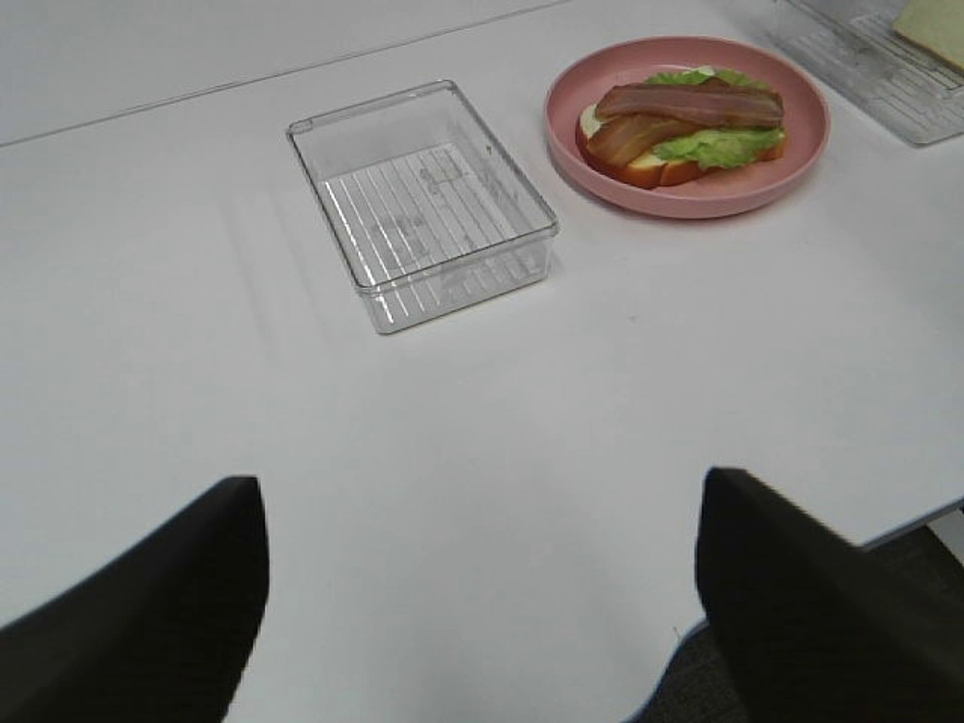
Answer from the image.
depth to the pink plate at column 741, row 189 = 21.1 inches
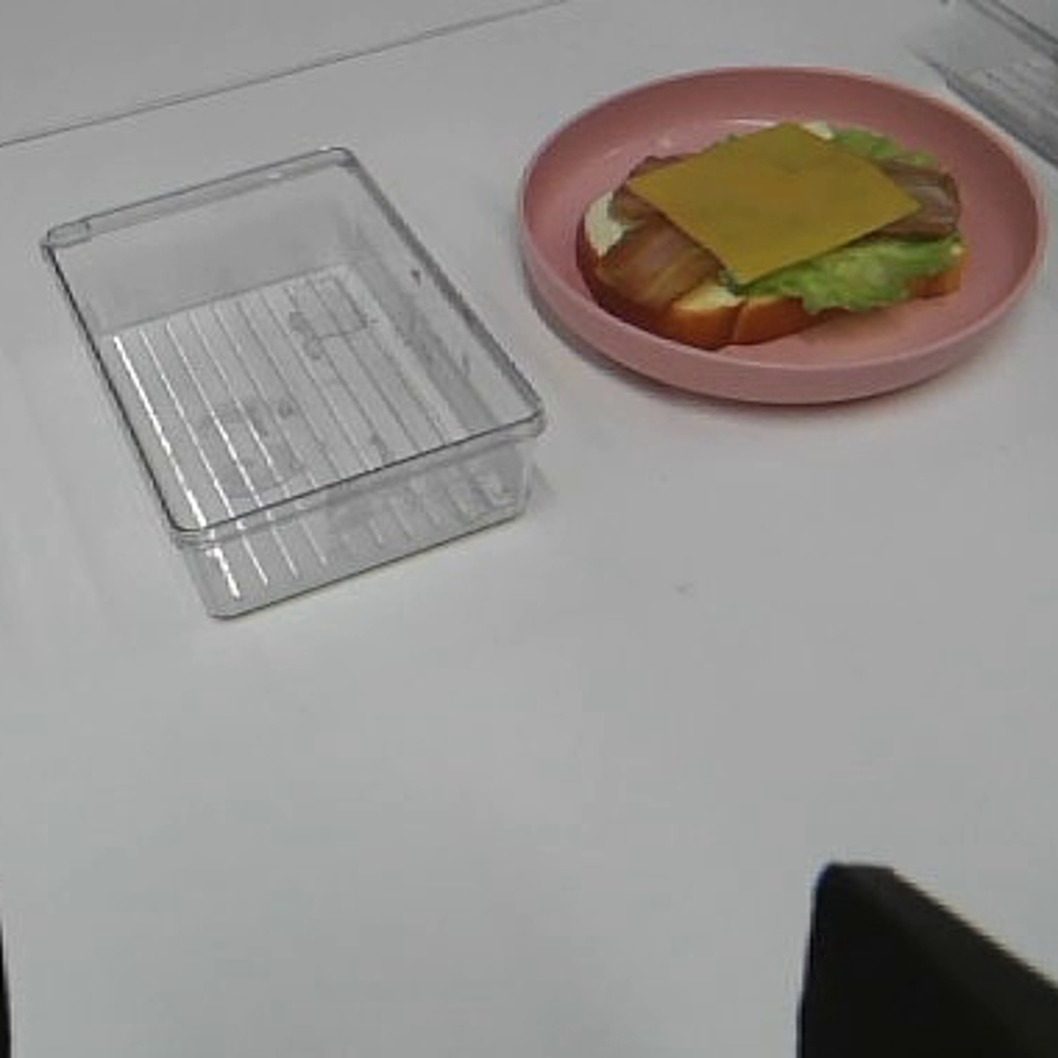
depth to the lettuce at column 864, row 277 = 21.1 inches
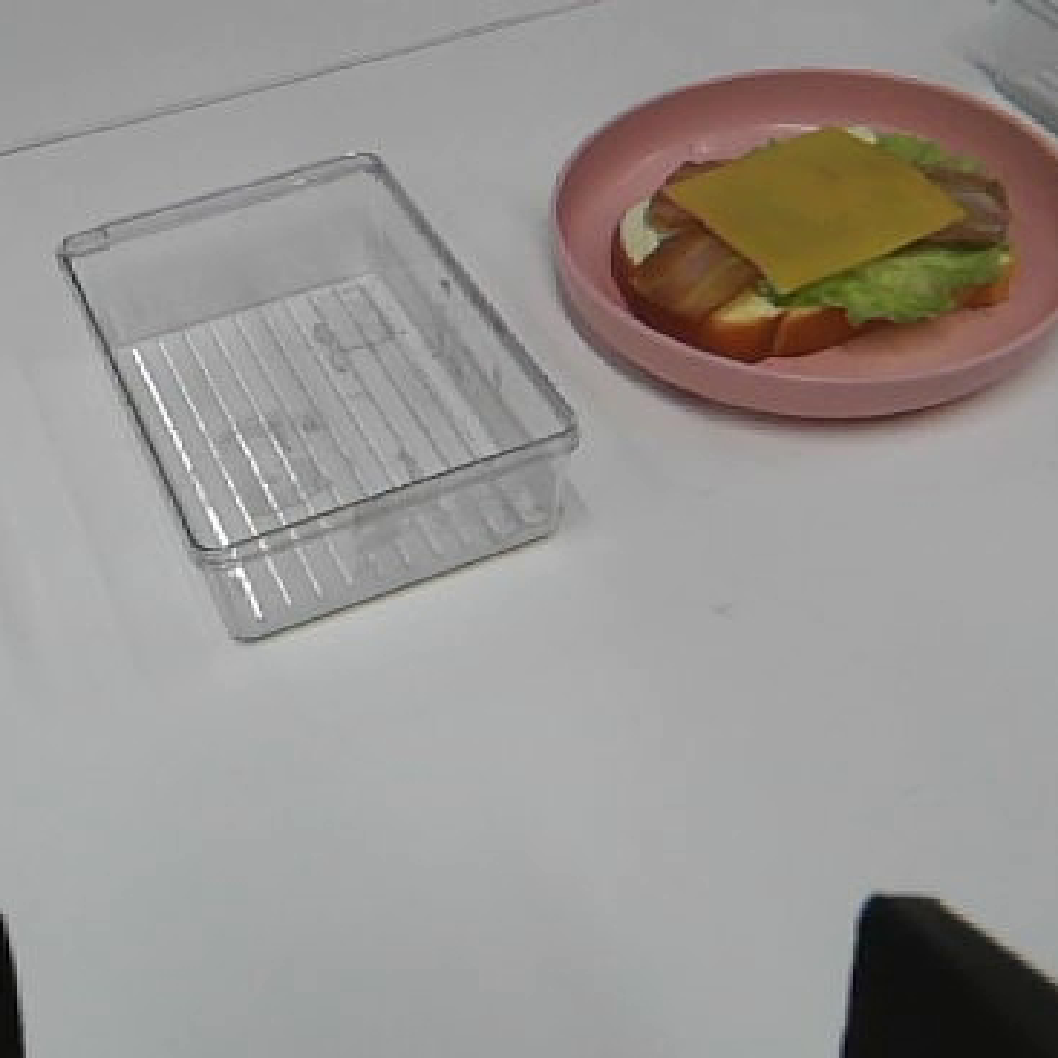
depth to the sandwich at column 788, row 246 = 21.3 inches
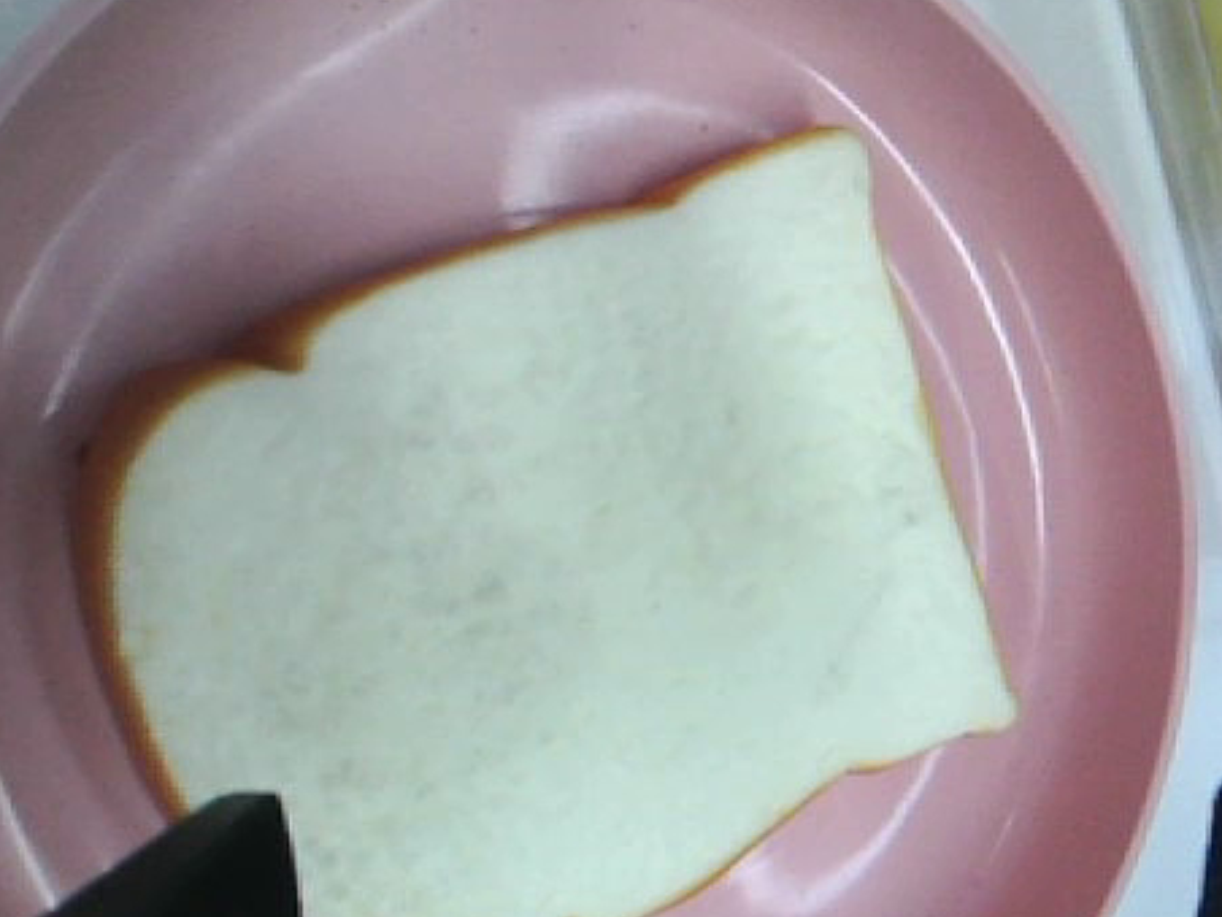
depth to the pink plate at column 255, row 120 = 7.1 inches
